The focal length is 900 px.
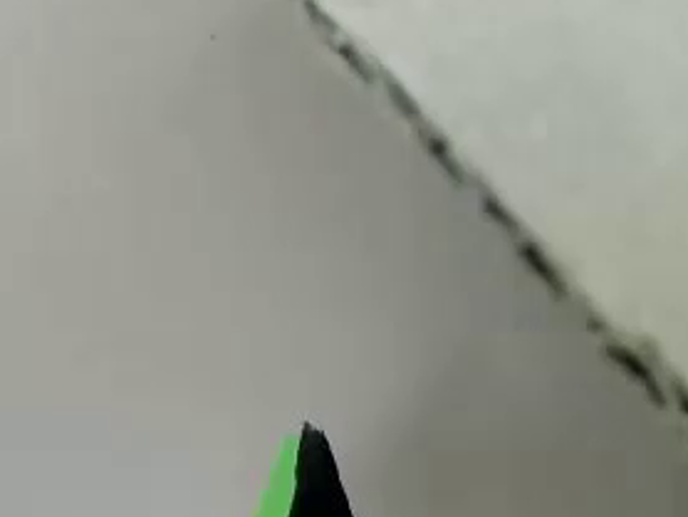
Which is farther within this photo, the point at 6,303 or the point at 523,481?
the point at 6,303

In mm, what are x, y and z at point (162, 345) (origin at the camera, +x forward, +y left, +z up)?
(295, 61, -29)

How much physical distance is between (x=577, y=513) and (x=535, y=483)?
0.049ft

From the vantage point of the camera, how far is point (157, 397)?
0.296 metres

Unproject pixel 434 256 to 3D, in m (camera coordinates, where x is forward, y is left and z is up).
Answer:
(0.260, -0.026, 0.001)

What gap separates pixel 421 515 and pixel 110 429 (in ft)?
0.371

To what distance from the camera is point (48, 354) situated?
1.031 feet

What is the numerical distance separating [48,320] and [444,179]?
15.5cm

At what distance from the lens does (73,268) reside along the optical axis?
1.016ft

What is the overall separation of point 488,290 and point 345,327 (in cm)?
4.6

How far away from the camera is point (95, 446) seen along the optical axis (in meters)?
0.307

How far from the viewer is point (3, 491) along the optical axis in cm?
32.5

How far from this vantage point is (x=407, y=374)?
26.3 centimetres

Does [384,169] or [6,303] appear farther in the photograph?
[6,303]

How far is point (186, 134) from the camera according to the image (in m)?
0.292

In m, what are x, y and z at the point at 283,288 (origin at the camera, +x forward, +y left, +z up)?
(0.278, 0.019, -0.009)

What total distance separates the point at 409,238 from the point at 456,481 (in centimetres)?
7.3

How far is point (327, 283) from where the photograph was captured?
27.3 cm

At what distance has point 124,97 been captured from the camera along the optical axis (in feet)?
0.989

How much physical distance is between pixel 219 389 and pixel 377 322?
0.059 m

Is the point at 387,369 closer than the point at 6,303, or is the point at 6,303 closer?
the point at 387,369
